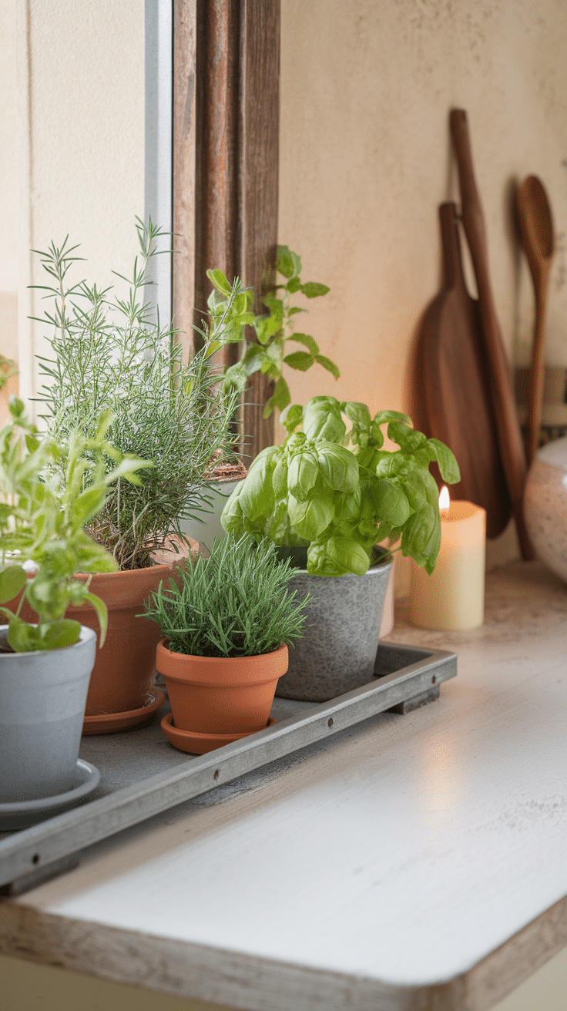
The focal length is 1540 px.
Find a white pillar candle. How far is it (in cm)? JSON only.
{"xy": [453, 573], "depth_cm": 169.1}
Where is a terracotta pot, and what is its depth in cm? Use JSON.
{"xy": [122, 639], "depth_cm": 122.7}
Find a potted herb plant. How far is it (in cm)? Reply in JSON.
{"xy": [149, 431], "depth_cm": 127.0}
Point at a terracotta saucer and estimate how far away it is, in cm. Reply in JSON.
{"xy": [199, 739], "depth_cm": 118.9}
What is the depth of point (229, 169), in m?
1.489
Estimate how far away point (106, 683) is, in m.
1.236
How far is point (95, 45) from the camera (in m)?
1.448
